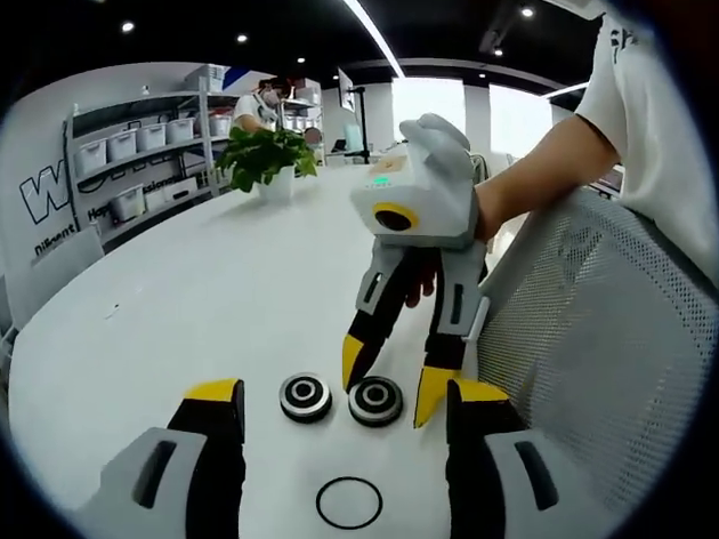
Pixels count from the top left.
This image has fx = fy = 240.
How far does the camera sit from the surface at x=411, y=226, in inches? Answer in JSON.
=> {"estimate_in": 5.7}
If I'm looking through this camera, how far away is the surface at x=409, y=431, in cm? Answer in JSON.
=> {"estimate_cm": 15.5}
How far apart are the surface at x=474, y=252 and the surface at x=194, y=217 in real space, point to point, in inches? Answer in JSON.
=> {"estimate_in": 39.0}
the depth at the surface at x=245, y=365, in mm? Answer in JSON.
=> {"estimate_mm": 213}
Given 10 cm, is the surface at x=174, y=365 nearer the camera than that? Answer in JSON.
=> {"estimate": false}
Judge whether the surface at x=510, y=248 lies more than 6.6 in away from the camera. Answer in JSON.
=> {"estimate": true}
